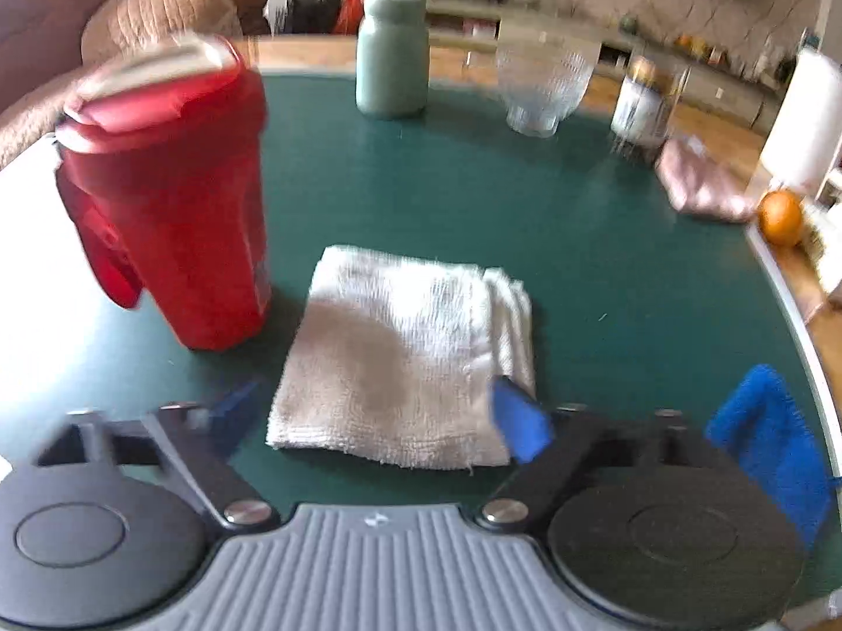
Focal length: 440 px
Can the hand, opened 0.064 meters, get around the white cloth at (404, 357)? No
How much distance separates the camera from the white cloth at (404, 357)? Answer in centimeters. 23.2 centimeters
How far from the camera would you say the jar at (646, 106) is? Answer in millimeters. 380 millimeters
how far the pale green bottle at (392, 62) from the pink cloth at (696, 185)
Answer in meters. 0.368 meters
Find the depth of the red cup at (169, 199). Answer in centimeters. 15.6 centimeters
